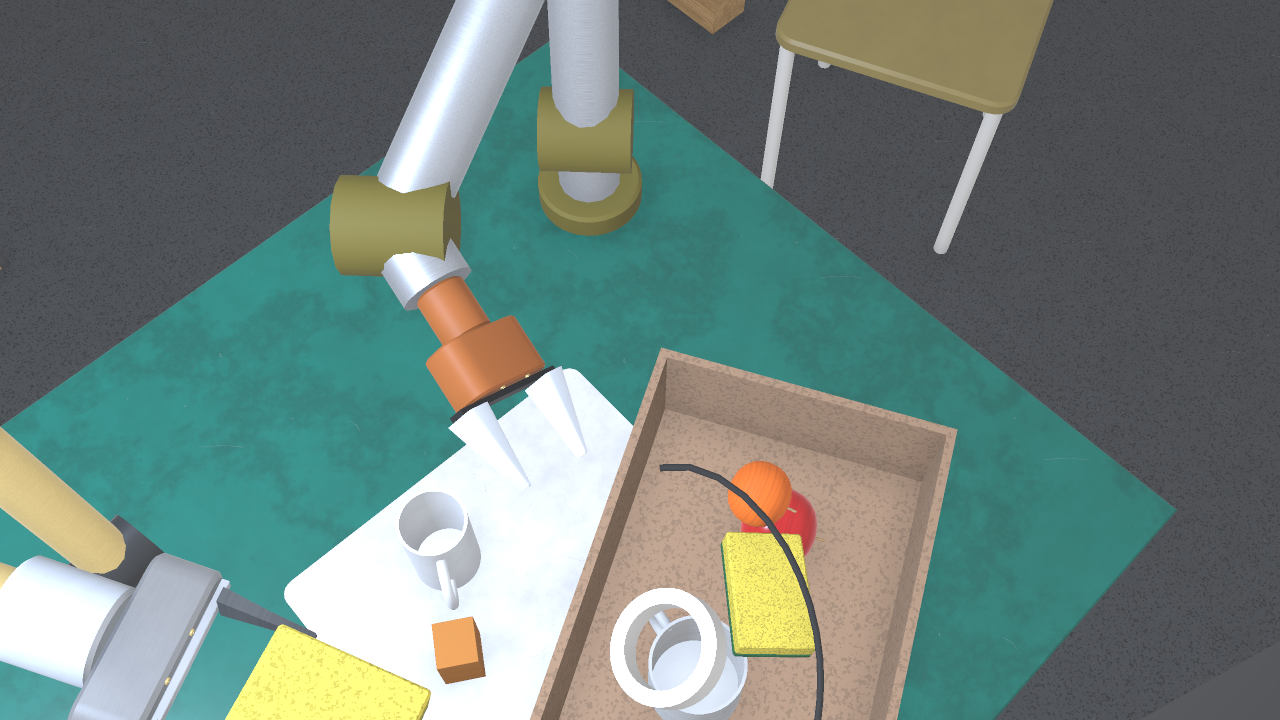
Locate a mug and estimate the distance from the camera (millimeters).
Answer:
[435,532], 1216 millimeters

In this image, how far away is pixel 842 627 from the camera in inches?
46.05

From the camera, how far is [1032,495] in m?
1.240

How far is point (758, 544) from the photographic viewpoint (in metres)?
1.105

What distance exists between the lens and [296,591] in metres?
1.191

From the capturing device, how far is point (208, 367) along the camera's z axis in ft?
4.308

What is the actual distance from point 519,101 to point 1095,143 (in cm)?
155.5

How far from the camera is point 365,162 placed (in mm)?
2526

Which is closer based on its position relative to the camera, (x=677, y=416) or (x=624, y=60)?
(x=677, y=416)

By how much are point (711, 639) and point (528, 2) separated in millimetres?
588

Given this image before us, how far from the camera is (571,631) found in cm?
105.0

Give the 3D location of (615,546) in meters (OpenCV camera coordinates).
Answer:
(-0.025, 0.188, 1.190)

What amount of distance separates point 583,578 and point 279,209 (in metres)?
1.643

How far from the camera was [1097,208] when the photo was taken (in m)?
2.467

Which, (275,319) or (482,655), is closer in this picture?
(482,655)

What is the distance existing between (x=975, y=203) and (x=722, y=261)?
126.8 cm

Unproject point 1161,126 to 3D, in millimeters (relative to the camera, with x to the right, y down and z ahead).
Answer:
(1134, -508, 2570)

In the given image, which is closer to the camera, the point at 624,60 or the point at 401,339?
the point at 401,339
